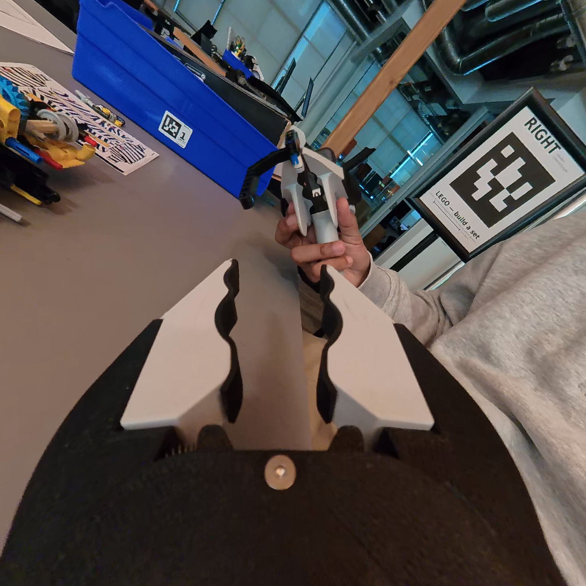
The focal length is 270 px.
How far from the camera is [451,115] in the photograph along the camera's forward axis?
14.596 feet

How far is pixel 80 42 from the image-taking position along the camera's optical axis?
1.022 ft

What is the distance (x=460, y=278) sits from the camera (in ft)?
1.289

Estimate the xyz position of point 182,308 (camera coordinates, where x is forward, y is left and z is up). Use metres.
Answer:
(0.097, 0.041, -0.006)

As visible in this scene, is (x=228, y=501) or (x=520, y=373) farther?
(x=520, y=373)

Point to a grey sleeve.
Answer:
[516,351]

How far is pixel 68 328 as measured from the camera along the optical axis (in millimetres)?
135

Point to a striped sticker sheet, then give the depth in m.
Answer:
[112, 146], 0.285 m

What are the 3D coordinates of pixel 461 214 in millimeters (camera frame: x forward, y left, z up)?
(690, -426, 200)

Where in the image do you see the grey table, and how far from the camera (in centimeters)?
(122, 249), 19.7 centimeters

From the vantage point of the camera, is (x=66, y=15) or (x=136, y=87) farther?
(x=66, y=15)

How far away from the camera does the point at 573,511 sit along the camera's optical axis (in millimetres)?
180

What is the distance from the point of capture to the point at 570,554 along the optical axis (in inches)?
6.51

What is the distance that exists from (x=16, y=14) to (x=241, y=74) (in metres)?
1.286

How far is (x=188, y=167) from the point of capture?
0.393 metres

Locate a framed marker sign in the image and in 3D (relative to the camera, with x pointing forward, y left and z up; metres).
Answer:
(516,180), at (0.638, -0.519, 0.264)

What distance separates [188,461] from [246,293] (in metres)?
0.221

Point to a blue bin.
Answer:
(173,95)

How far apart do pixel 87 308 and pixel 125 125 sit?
32.3 cm

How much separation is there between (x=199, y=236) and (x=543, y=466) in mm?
351

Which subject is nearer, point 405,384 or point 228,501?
point 228,501

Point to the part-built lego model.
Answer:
(20, 136)

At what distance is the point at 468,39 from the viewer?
9.881 feet
